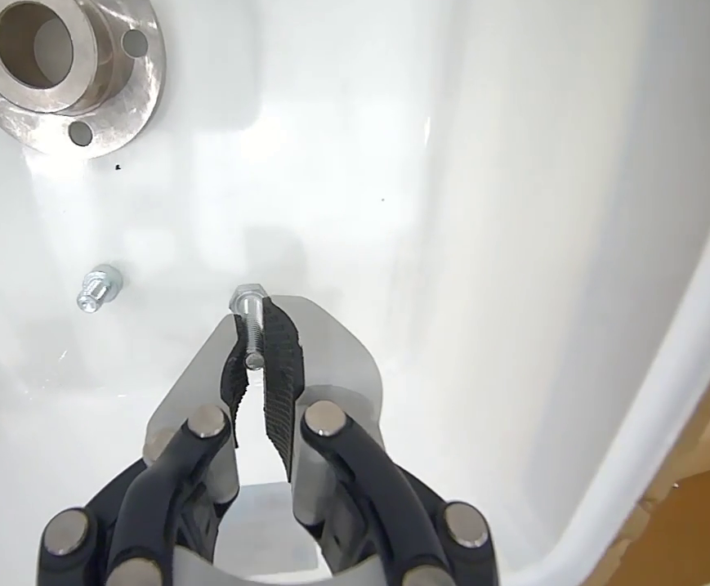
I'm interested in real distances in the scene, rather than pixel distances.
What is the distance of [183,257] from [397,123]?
0.089 m

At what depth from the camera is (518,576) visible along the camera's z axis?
0.107 m

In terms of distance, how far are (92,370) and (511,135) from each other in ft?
0.618

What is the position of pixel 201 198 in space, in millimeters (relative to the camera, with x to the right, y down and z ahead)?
(-54, -33, 131)

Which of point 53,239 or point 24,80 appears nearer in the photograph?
point 24,80

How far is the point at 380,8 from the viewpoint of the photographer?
12.4 centimetres

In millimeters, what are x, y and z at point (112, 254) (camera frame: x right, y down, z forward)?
(-88, -14, 129)

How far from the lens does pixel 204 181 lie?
0.423 ft

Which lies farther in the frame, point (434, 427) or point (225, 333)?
point (434, 427)

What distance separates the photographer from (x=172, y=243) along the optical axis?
0.134 meters

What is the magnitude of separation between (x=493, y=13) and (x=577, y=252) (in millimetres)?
101

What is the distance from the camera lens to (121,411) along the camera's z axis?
0.159 metres

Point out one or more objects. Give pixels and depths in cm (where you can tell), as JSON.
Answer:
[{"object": "stubby bolt", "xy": [98, 291], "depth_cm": 12.3}, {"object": "steel flange", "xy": [59, 43]}, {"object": "white plastic tray", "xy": [520, 234], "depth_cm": 17.4}]

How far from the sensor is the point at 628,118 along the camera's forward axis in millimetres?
163

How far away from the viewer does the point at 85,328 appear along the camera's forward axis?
0.451 ft

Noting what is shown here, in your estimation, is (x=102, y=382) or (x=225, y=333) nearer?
(x=225, y=333)

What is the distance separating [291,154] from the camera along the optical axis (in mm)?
134

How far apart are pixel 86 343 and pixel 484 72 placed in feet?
0.581
